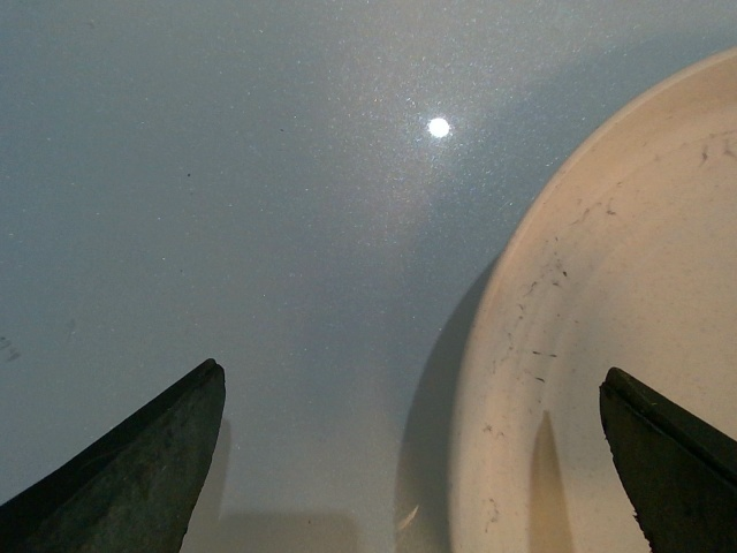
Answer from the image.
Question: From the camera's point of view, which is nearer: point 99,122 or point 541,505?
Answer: point 541,505

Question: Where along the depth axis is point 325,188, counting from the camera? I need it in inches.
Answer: 5.7

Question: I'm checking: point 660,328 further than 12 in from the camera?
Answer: no

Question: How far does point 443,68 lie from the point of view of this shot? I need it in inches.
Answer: 6.0

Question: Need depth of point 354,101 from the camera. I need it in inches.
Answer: 5.9

